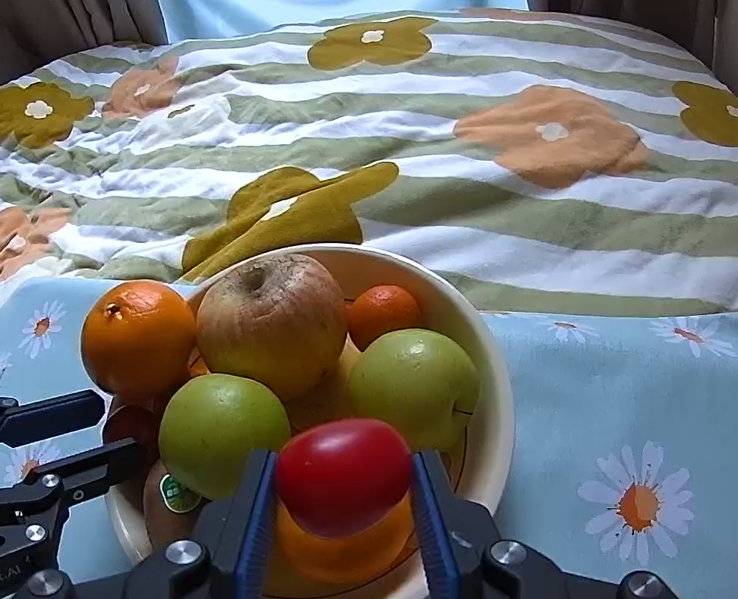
Tell me how far it is between the small red tomato @ (344, 487) and the bowl @ (493, 407). A rough figure will do.
About 0.10 m.
how far away is the small red tomato @ (344, 487) from the camera in this shot
A rough figure will do.
About 0.10 m.
distance camera the bowl @ (493, 407)
A rough figure will do.
About 0.19 m.
From where this photo was taken, how far away is the surface at (433, 146)? A rough figure will do.
About 0.65 m.
What's the depth of the surface at (572, 294) in this frame? A rough figure will do.
About 0.47 m.
Based on this photo, what's the distance between the surface at (3, 355) and the surface at (329, 434)? A rough figure will do.
About 0.36 m.
Tell me how far into the scene the surface at (3, 355) sits, measured from the camera. A rough figure will do.
About 0.31 m.
